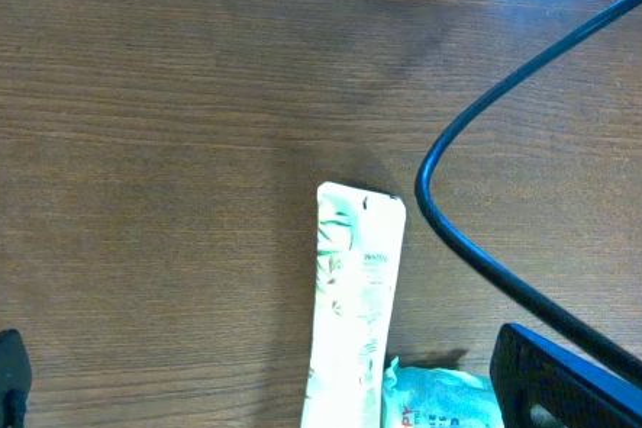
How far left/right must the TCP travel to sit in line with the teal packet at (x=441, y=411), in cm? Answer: It's 10.5cm right.
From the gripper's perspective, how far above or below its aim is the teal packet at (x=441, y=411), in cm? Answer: Jog 16.7cm down.
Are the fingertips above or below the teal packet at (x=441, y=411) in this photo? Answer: In the photo, the fingertips are above the teal packet at (x=441, y=411).
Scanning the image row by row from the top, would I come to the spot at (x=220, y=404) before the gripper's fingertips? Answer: No.
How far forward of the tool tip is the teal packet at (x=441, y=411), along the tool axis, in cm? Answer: The teal packet at (x=441, y=411) is 11.9cm ahead.
